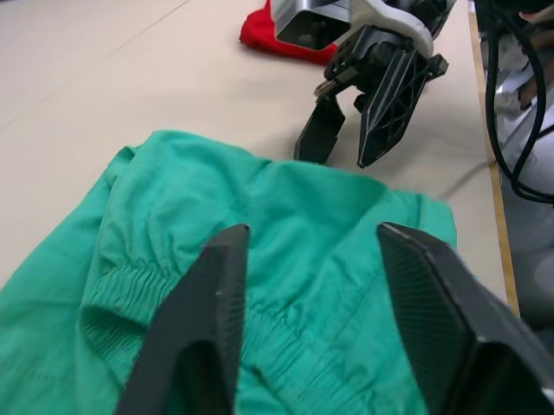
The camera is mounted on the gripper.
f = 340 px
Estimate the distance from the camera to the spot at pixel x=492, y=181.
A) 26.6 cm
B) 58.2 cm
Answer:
A
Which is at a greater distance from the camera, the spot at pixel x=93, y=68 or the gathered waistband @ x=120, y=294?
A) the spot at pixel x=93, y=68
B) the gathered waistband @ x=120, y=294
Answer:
A
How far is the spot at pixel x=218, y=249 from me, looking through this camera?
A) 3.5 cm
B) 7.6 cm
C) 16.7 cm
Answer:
B
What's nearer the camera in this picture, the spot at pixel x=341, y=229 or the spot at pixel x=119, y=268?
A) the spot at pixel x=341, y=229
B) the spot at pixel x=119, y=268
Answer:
B
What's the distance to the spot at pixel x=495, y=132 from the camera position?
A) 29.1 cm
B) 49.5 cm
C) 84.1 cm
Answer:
A
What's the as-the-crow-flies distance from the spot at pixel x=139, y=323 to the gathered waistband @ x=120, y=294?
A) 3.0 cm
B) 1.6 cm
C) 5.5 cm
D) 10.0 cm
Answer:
B
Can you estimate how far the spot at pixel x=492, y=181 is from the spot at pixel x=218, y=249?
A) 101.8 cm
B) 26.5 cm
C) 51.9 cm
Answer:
B
